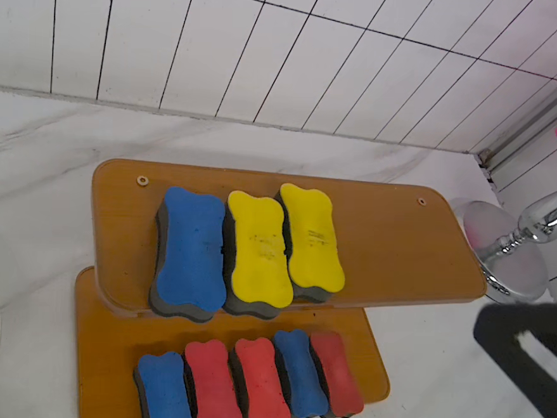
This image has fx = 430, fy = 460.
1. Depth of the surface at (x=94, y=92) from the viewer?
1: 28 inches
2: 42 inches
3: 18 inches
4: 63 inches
3
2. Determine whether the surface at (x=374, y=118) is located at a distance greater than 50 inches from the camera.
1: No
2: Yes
1
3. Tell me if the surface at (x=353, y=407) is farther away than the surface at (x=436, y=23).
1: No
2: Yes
1
